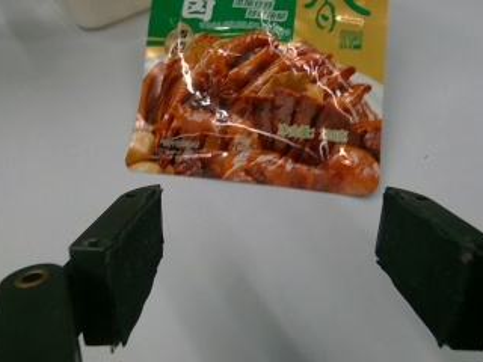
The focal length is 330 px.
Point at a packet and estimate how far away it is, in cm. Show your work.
Pixel: (261, 101)
Edges: (142, 87), (381, 98)
Size in pixels = sqrt((381 - 142)^2 + (98 - 87)^2) = 239 px
Real size ≈ 16.3 cm
Distance = focal length * real size / size in pixels = 330 * 16.3 / 239 = 22.5 cm
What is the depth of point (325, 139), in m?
0.207
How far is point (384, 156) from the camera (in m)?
0.213
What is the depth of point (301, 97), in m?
0.215
